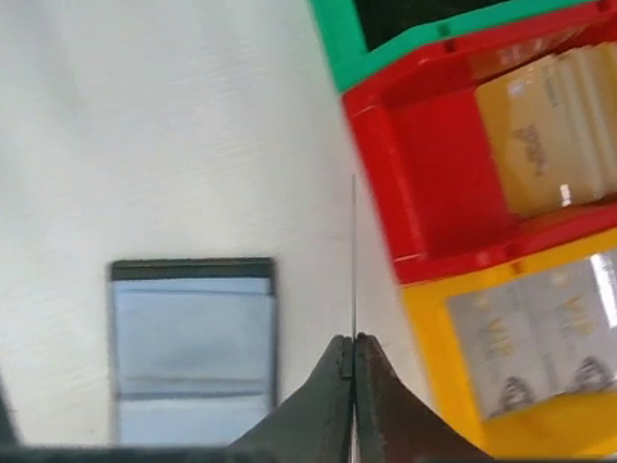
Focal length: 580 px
The distance from the camera to pixel (418, 152) comes out to 15.0 inches.
The distance from the camera to pixel (79, 73) comes out to 15.1 inches.
The distance from the camera to pixel (589, 30) comes out to 13.4 inches.
The distance from the camera to pixel (525, 210) comes out to 14.6 inches.
